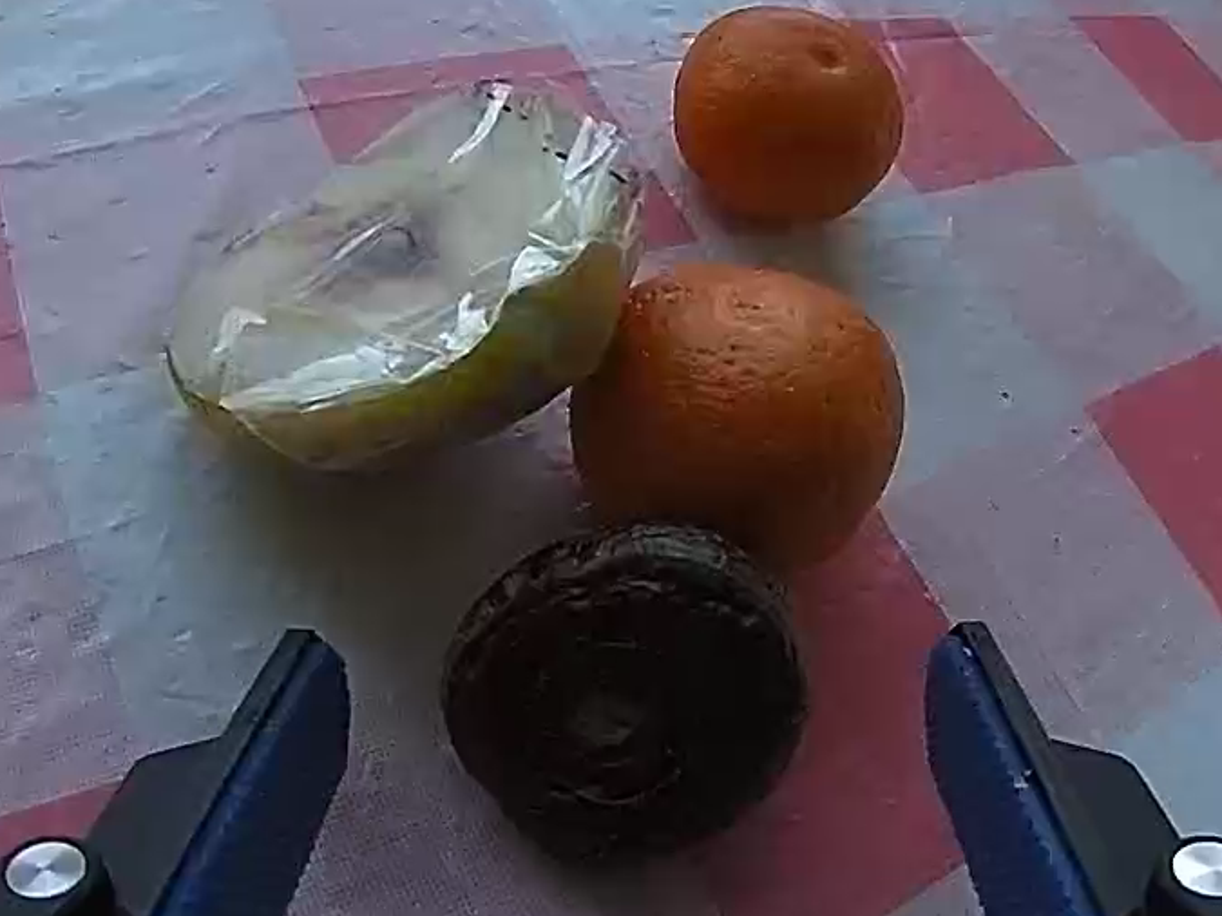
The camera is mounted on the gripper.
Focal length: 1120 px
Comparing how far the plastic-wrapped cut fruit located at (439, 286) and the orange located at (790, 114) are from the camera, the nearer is the plastic-wrapped cut fruit.
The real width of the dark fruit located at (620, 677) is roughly 4 cm.
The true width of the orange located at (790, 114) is 4 cm.
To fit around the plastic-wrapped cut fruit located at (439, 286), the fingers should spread 5 cm.
